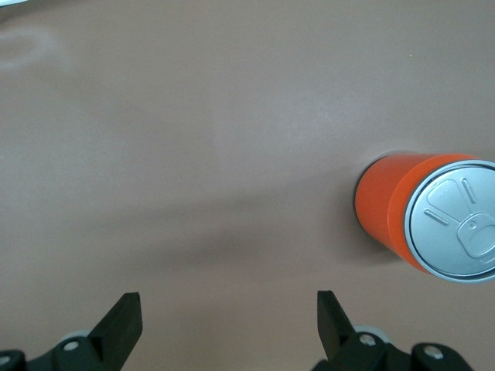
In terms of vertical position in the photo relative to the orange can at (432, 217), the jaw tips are further down.
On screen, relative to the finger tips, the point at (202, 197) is higher.
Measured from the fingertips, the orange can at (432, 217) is 0.344 m away.
